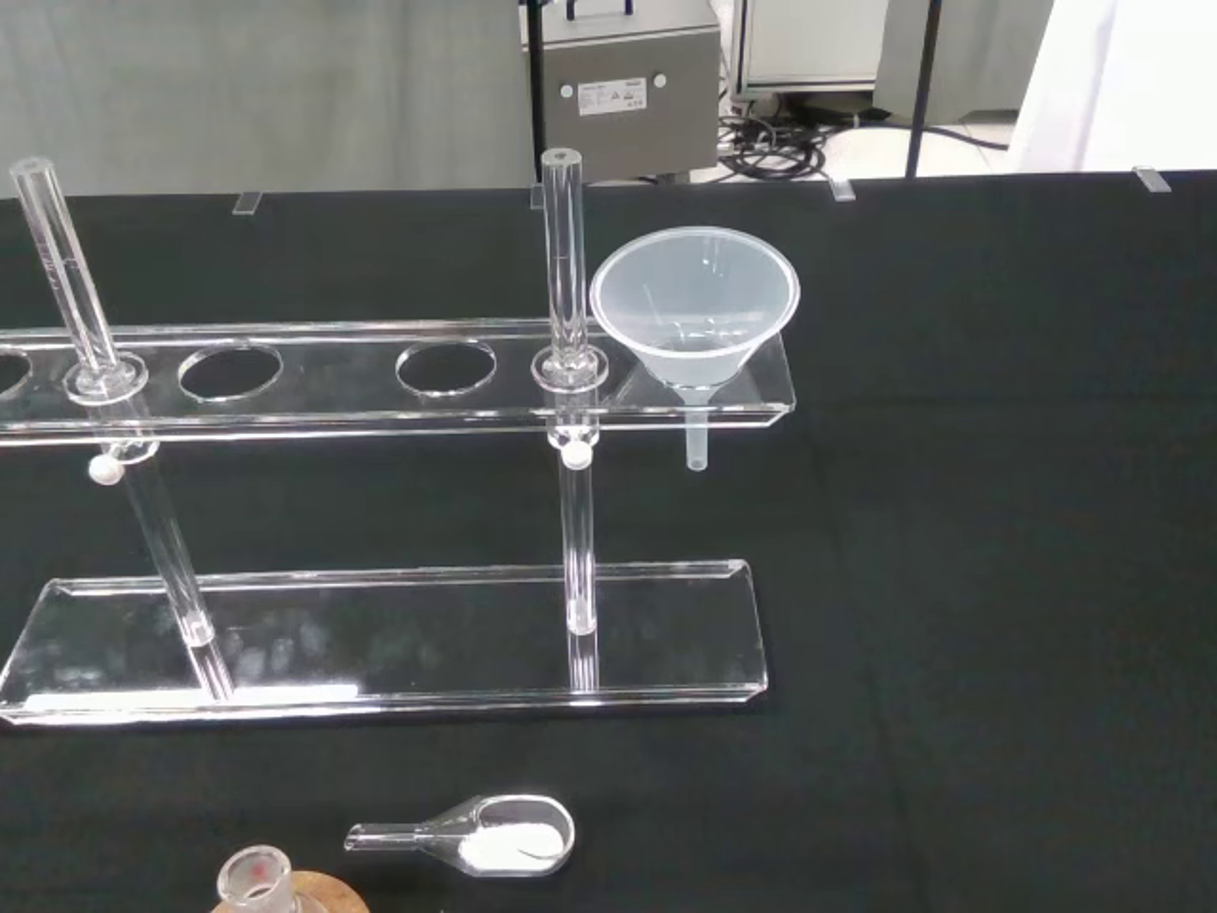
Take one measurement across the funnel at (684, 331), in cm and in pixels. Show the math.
Real size ≈ 7.8 cm
Opposite edges: (594, 279), (746, 366)
Size in pixels = sqrt((746 - 594)^2 + (366 - 279)^2) = 175 px
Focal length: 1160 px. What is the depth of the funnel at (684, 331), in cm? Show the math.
Distance = focal length * real size / size in pixels = 1160 * 7.8 / 175 = 51.7 cm
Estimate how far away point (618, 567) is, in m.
0.69
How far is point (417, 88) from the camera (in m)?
1.89
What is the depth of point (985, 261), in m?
0.96
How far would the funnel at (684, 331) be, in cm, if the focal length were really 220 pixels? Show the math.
Distance = focal length * real size / size in pixels = 220 * 7.8 / 175 = 9.8 cm
